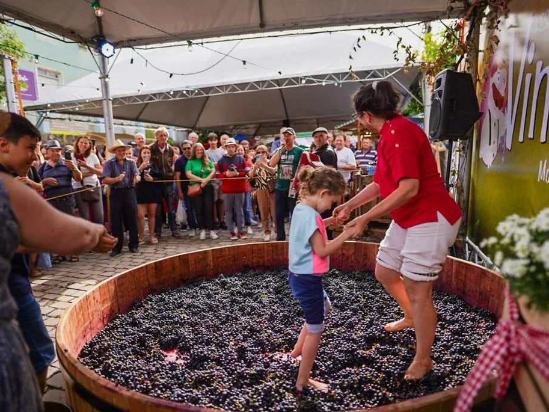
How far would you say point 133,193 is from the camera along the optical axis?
5.76 meters

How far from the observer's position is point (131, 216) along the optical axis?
577cm

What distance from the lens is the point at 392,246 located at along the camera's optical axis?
97.1 inches

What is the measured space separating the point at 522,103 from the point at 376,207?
7.30 feet

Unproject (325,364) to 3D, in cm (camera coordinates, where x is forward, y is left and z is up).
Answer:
(246, -33, -103)

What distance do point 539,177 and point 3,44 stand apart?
707 inches

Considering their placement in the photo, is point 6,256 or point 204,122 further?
point 204,122

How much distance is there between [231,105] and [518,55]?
531 inches

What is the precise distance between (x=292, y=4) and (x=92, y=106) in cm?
1060

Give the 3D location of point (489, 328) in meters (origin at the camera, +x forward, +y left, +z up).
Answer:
(2.88, -1.61, -0.92)

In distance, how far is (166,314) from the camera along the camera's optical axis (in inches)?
128

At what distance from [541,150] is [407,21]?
128 inches

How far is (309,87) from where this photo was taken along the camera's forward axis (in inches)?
569

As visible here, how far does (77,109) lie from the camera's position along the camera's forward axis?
45.0 feet

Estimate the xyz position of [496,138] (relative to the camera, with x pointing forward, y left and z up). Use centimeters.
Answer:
(403, -232, 71)

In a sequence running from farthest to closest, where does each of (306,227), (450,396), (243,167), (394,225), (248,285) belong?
(243,167) → (248,285) → (394,225) → (306,227) → (450,396)

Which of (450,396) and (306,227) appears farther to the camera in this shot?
(306,227)

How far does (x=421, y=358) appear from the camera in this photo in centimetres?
222

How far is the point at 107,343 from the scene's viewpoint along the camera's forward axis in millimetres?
2781

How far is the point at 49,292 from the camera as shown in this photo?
417 centimetres

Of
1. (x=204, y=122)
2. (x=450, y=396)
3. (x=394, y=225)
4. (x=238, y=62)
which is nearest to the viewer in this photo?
(x=450, y=396)

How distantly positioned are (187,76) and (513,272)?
41.2ft

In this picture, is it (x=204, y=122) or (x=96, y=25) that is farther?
(x=204, y=122)
